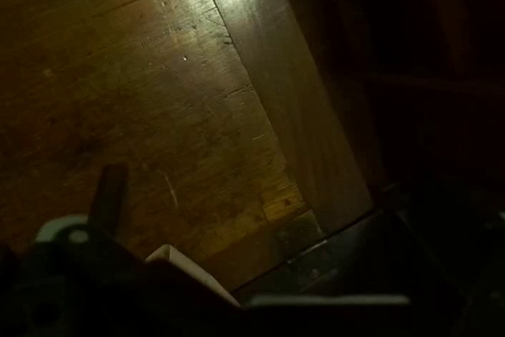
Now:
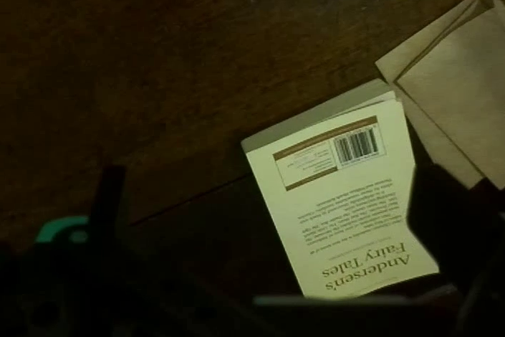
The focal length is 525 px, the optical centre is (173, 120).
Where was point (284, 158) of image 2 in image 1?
out of view
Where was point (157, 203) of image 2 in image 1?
out of view
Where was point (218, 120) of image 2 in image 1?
out of view
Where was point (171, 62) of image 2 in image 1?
out of view
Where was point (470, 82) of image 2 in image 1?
hidden
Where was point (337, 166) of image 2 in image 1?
out of view
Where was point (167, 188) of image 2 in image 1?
out of view
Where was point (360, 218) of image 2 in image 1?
out of view
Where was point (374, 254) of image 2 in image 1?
out of view
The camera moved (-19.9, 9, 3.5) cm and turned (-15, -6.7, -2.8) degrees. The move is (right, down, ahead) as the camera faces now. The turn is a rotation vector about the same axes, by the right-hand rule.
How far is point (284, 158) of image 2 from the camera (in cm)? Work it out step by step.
Match in image 1: out of view, so can't triangulate
Estimated depth: about 42.5 cm
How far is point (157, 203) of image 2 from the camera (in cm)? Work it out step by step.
Match in image 1: out of view, so can't triangulate
Estimated depth: about 46.2 cm
